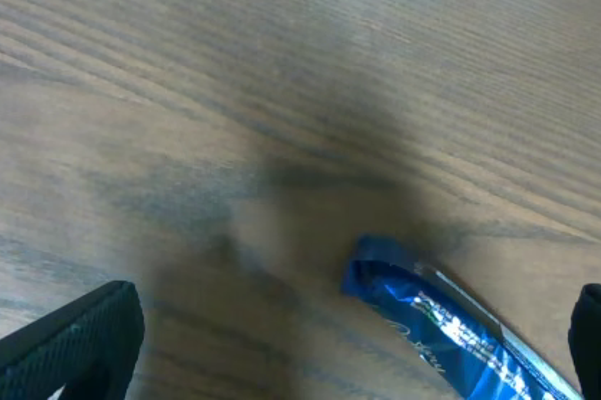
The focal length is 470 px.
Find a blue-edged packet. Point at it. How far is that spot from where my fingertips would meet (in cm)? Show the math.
Where the fingertips would meet: at (347, 307), depth ~ 9.5 cm
Blue-edged packet: at (469, 347), depth ~ 18.1 cm
Forward = object depth - fingertip depth = 18.1 - 9.5 = 8.6 cm
Right of the fingertips ~ 4.7 cm
Down from the fingertips ~ 4.6 cm
Total distance = sqrt(forward**2 + right**2 + down**2) = sqrt(8.6**2 + 4.7**2 + 4.6**2) = 10.8 cm
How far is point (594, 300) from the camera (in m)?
0.086
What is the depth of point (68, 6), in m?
0.210
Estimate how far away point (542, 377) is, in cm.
18.4
